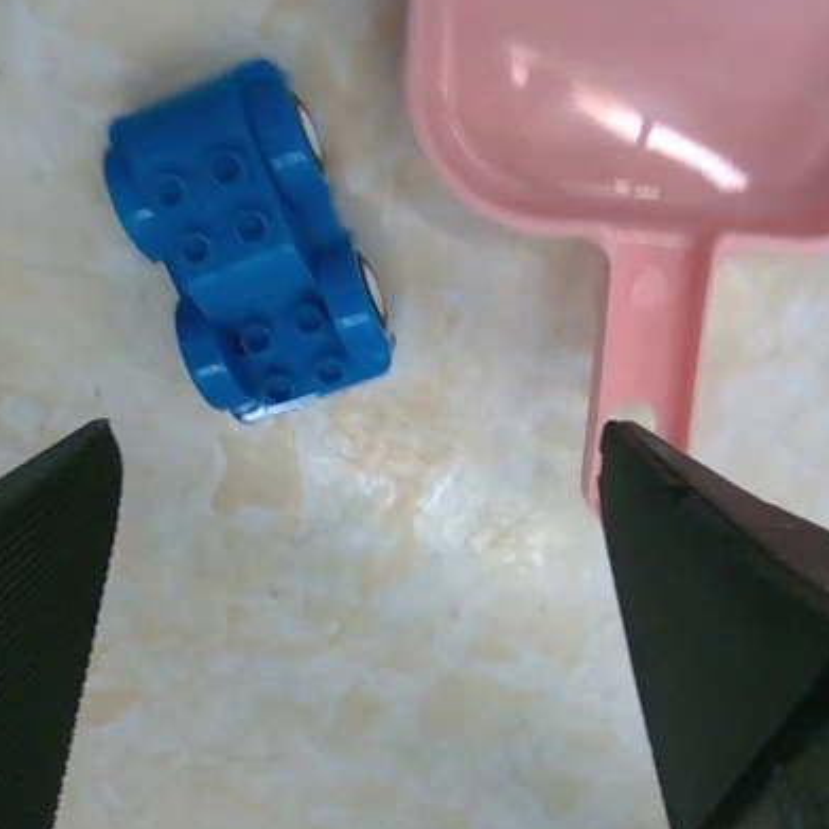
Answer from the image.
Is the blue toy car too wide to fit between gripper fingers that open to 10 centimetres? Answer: no
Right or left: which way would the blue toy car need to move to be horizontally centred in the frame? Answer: right
